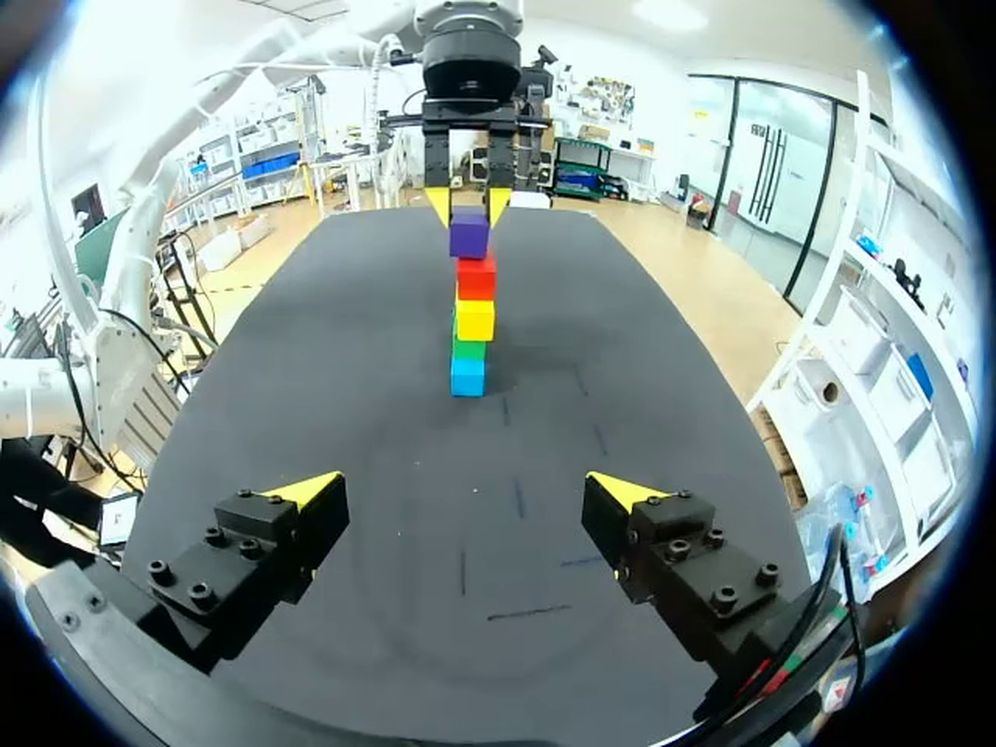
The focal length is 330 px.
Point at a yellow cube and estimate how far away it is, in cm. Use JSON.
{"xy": [475, 315], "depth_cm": 26.6}
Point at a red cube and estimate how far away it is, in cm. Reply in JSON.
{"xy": [475, 273], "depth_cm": 25.8}
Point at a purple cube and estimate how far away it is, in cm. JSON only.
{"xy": [469, 224], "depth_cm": 24.2}
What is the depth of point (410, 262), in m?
0.517
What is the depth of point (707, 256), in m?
2.736
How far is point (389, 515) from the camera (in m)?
0.225
